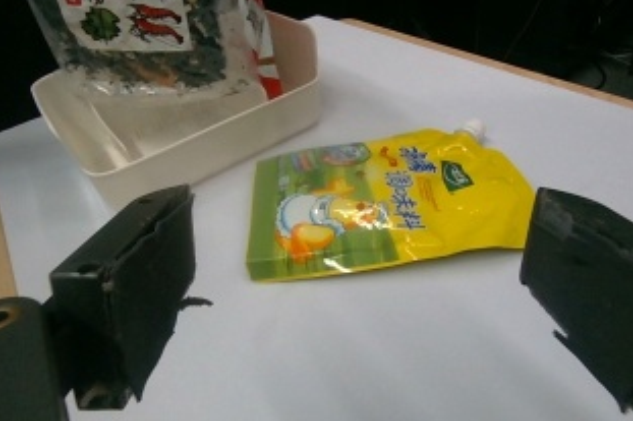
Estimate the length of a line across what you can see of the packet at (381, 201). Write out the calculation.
Real span ≈ 19.9 cm
Endpoints: (250, 221), (524, 180)
Span in the image = √((524 - 250)² + (221 - 180)²) = 277 px
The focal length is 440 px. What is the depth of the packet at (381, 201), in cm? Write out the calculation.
Depth = focal length · real span / span in the image = 440 · 19.9 / 277 = 31.6 cm
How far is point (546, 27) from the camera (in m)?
1.433
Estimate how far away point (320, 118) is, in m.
0.455
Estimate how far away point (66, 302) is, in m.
0.062
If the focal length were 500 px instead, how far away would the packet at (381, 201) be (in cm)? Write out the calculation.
Depth = focal length · real span / span in the image = 500 · 19.9 / 277 = 35.9 cm
